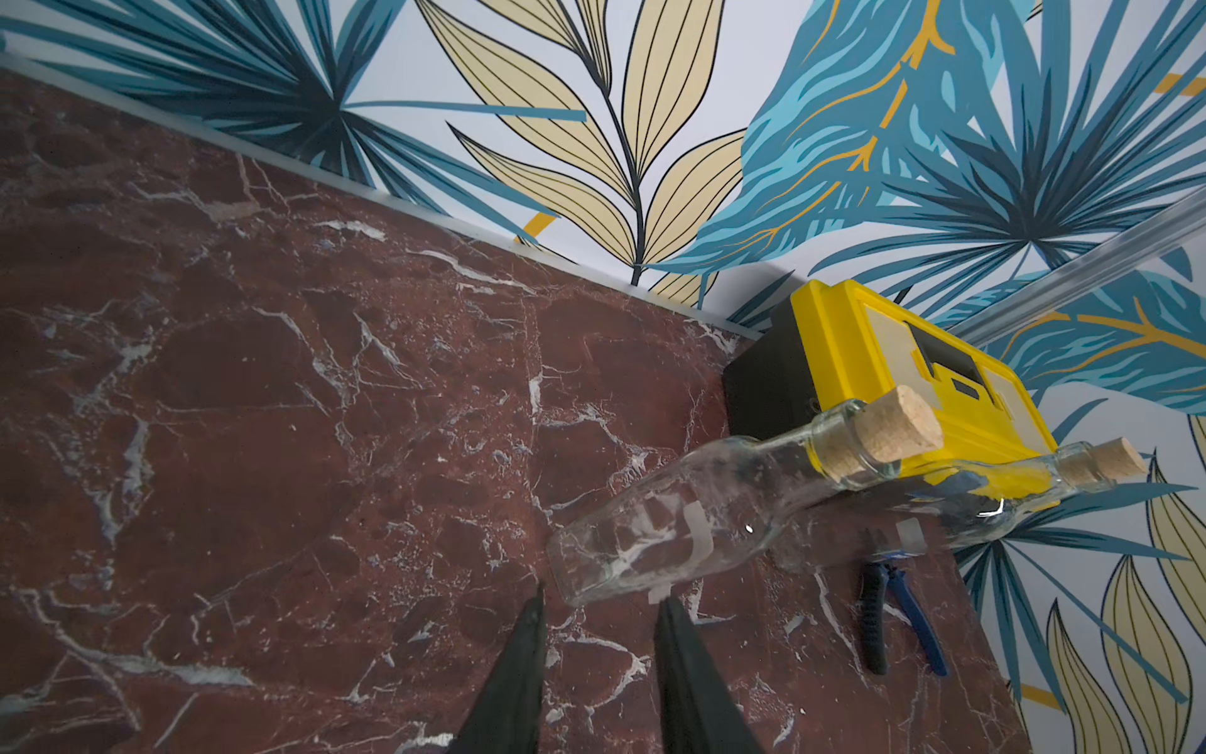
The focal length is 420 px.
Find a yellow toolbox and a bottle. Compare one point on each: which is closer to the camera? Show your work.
Yellow toolbox: at (843, 347), depth ≈ 39.0 cm
Bottle: at (710, 509), depth ≈ 19.8 cm
Depths: 19.8 < 39.0
Closer to the camera: bottle
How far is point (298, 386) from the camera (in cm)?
31.2
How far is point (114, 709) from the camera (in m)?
0.209
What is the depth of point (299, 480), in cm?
28.6
